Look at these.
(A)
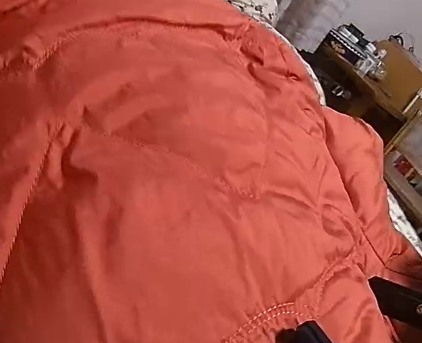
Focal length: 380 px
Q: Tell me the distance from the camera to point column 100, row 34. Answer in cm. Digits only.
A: 14.6
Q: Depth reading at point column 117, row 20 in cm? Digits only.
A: 15.2
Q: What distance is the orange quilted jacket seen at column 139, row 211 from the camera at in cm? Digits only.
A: 10.4
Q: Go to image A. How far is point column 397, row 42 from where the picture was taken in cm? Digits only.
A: 204.9
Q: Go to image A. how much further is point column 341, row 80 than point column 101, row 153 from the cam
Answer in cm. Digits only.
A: 162.0
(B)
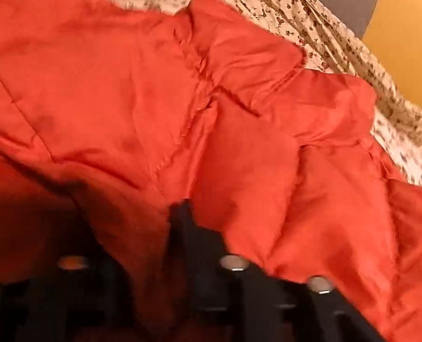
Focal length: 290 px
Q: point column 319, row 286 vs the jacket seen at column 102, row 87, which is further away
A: jacket seen at column 102, row 87
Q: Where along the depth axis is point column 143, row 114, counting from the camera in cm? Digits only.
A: 16.4
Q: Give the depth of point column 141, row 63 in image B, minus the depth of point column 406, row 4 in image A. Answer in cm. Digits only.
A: -170.6
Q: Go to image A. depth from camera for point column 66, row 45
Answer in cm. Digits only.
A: 14.0
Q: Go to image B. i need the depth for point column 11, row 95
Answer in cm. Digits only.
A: 12.4
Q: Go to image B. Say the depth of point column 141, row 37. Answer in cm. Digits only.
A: 21.0
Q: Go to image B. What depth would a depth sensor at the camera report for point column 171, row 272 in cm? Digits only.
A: 10.4
